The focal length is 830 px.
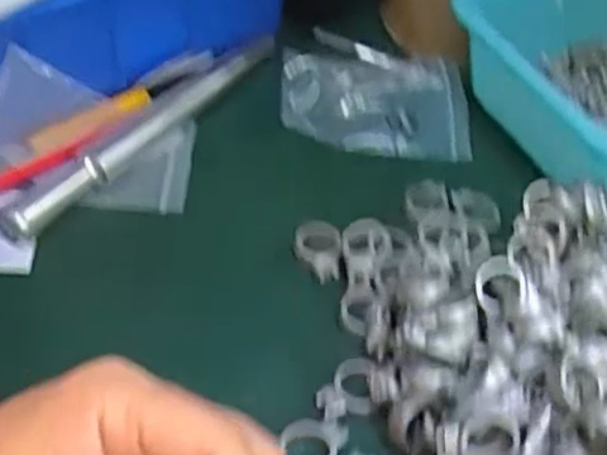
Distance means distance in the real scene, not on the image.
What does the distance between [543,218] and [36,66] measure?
0.304 meters

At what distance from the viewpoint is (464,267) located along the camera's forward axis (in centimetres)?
42.5

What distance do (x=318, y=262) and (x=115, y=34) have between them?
21.4cm

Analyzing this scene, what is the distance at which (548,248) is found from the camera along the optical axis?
1.382 feet

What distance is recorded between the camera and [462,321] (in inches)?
15.10

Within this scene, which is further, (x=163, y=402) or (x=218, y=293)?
(x=218, y=293)

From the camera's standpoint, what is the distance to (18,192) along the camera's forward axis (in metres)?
0.464

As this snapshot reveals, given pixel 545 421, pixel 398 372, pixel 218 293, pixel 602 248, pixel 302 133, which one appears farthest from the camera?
pixel 302 133

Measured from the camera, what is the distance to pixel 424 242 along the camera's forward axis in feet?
1.389

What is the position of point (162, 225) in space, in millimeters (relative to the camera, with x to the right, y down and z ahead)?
(-80, -1, 481)

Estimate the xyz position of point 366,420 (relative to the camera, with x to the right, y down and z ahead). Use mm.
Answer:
(29, 88, 372)

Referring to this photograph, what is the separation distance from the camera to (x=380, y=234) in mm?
447

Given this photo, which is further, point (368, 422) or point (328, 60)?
point (328, 60)

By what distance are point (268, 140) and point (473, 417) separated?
27.3 cm

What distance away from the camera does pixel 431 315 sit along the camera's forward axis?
387 mm

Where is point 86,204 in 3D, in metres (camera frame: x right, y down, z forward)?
(-0.123, -0.013, 0.479)

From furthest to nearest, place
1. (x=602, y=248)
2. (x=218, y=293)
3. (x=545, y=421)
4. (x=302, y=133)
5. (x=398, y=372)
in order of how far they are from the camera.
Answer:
(x=302, y=133) → (x=218, y=293) → (x=602, y=248) → (x=398, y=372) → (x=545, y=421)

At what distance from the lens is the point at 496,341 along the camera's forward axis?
385mm

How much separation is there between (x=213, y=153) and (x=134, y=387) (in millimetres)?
321

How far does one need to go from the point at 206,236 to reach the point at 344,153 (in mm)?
109

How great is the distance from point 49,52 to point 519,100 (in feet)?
0.966

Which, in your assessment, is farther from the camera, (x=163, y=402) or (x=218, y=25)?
(x=218, y=25)

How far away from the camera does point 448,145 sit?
0.509 m
